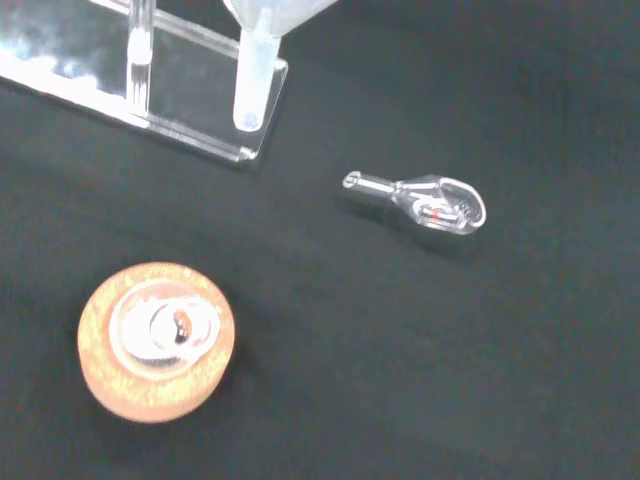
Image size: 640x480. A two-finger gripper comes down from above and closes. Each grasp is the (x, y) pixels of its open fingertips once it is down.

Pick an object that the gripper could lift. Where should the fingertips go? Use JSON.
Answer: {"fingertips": [[68, 326], [242, 350]]}

